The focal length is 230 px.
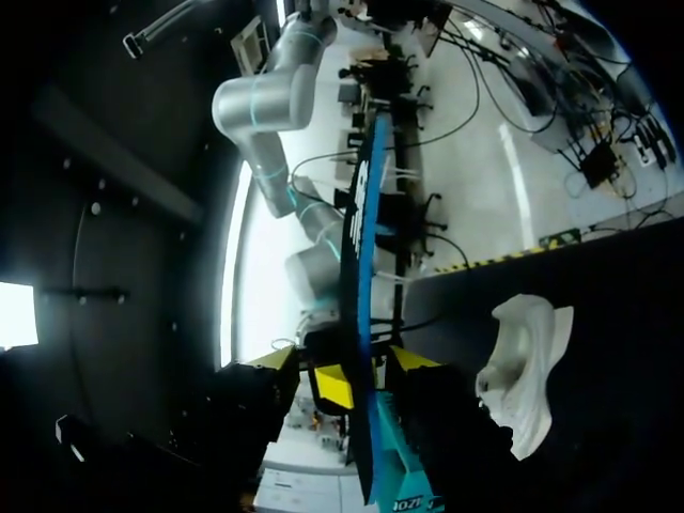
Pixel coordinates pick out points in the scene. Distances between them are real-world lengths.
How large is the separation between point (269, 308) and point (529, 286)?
10.578 feet

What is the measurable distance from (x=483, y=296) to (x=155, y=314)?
323.5 centimetres

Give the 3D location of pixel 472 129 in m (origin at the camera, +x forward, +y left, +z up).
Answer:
(1.451, -1.117, 1.136)

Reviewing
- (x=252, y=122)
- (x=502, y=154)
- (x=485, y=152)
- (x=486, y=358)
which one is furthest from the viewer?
(x=485, y=152)

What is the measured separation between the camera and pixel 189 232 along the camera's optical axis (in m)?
2.767

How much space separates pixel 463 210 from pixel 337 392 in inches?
77.88

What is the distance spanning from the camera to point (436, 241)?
2.224 m

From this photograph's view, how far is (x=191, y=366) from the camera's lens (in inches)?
104.48

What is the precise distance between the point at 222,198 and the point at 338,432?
4.022 m

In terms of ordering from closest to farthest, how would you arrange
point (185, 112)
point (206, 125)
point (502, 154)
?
point (502, 154), point (185, 112), point (206, 125)

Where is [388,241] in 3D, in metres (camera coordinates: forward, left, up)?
(2.372, -0.491, 0.229)

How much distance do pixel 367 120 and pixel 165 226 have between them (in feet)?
10.791

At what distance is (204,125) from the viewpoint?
267.8 centimetres

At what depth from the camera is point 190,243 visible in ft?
9.193

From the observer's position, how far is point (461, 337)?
473mm

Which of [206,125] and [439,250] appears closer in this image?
[439,250]

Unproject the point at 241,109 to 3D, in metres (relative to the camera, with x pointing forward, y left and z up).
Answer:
(0.288, 0.171, 0.258)

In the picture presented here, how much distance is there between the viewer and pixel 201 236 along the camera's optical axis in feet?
9.391

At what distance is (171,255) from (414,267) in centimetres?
326.7

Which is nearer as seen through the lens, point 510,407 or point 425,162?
point 510,407

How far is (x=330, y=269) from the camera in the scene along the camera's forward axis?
386 millimetres

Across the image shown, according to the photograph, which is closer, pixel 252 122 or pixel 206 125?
pixel 252 122

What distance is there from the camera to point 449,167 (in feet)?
6.356
